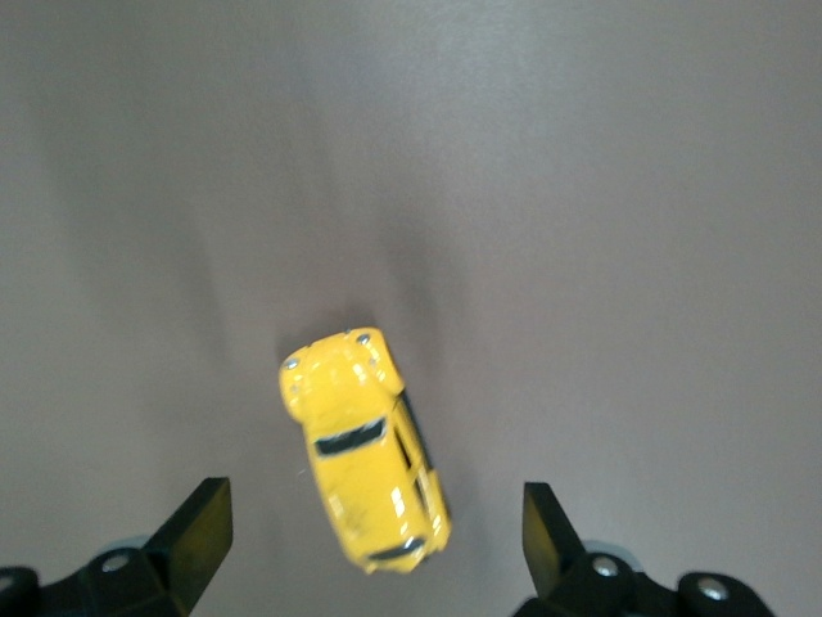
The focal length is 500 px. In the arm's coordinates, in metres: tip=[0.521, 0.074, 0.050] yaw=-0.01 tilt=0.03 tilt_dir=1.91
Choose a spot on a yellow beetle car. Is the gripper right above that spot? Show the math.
Yellow beetle car: pixel (341, 382)
Where the gripper would land: (385, 465)
Offset right in the image ≈ -0.017 m
Offset up in the image ≈ 0.031 m
Image right, in the arm's axes = (cos(yaw), sin(yaw)) = (cos(-0.01), sin(-0.01)) = (1.000, -0.010)
Image up, in the arm's axes = (-sin(yaw), cos(yaw)) = (0.010, 1.000)
Move = offset right × image right + offset up × image up = -0.017 × (1.000, -0.010) + 0.031 × (0.010, 1.000) = (-0.017, 0.031) m
Goal = tip + move = (0.521, 0.074) + (-0.017, 0.031) = (0.504, 0.105) m
Length of the move = √((-0.017)² + 0.031²) = 0.035 m
Lined up (within 0.02 m)? 0.035 ≥ 0.02, so no
